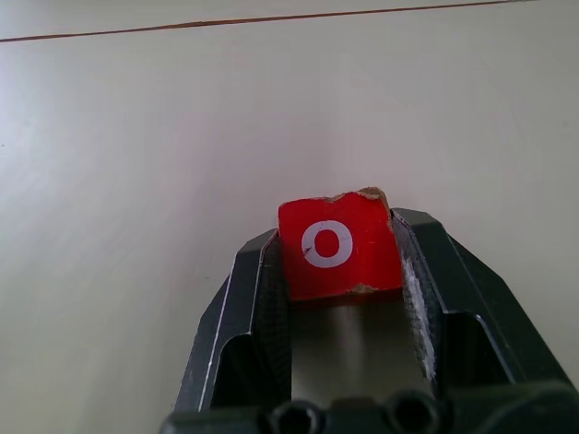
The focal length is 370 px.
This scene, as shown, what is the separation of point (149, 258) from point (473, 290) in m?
0.091

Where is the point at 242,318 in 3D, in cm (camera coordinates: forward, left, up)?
(6.7, 0.9, -1.9)

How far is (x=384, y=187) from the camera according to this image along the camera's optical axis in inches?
4.75

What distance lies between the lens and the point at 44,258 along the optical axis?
0.115m

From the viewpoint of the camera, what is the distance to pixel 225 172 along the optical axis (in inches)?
5.11

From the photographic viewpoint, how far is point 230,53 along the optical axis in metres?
0.167

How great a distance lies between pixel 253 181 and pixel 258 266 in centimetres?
5.2

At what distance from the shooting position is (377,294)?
9.5 cm

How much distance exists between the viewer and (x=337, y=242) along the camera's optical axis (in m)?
0.099

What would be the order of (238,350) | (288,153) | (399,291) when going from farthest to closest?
1. (288,153)
2. (399,291)
3. (238,350)

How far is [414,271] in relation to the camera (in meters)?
0.077

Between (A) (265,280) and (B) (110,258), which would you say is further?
(B) (110,258)

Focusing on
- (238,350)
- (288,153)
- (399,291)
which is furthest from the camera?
(288,153)

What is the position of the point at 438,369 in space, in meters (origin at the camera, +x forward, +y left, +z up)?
(0.067, -0.028, -0.028)

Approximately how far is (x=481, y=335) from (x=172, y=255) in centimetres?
8.7

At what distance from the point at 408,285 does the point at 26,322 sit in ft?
0.351

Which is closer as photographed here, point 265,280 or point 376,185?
point 265,280

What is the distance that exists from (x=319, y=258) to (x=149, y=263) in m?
0.053

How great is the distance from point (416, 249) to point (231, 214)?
64mm

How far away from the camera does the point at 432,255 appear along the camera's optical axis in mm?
72

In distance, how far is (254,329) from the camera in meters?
0.065

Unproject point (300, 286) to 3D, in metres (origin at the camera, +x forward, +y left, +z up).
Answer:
(0.098, -0.003, -0.019)

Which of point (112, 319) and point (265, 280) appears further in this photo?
point (112, 319)
